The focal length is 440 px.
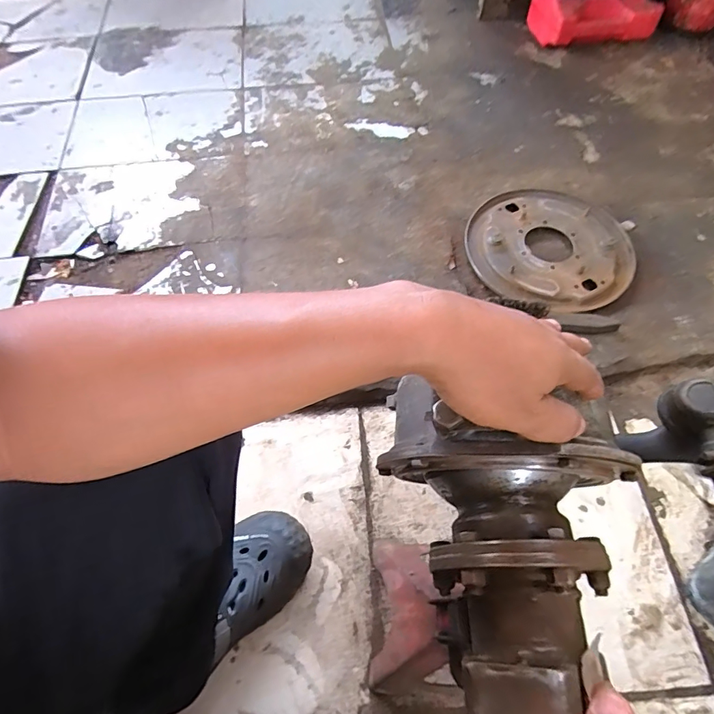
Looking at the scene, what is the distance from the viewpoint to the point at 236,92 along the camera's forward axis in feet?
3.287

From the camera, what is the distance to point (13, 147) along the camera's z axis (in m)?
0.889

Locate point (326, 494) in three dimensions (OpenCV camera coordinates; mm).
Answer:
(-44, 199, 641)

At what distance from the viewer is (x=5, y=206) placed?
2.749ft

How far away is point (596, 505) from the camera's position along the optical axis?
63.0 cm

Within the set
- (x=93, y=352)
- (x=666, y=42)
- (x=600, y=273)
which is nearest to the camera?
(x=93, y=352)

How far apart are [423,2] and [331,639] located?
1372mm

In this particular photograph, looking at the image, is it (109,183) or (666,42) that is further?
(666,42)

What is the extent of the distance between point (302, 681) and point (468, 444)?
0.436 meters

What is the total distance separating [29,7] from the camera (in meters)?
1.050

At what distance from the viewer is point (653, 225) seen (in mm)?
833

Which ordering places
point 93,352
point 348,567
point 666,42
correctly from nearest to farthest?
1. point 93,352
2. point 348,567
3. point 666,42

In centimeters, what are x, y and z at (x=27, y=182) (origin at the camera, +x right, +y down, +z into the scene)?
(-64.2, -34.1, 86.0)

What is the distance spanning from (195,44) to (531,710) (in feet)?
4.380

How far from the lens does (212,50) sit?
1.049 metres

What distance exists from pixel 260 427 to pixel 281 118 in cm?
69.1

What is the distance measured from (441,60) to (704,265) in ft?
2.384

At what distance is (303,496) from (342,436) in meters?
0.105

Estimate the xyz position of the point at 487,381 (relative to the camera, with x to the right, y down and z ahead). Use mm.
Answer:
(64, 12, 217)

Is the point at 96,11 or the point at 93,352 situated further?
the point at 96,11

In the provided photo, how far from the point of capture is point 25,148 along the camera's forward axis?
891mm

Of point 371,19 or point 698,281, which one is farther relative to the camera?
point 371,19

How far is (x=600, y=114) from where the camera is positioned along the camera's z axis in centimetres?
95.5
